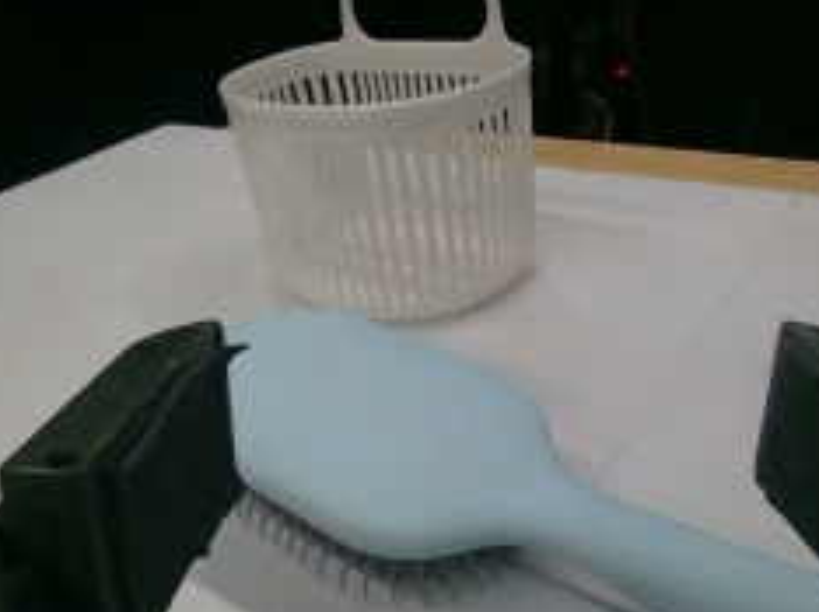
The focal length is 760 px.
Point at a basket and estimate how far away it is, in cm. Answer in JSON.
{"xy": [379, 124], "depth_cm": 25.8}
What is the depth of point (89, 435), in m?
0.070
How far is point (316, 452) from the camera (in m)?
0.193
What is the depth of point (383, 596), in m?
0.201
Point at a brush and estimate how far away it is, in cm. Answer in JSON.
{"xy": [393, 438], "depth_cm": 19.4}
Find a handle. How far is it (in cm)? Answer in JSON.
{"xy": [764, 610], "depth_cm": 15.1}
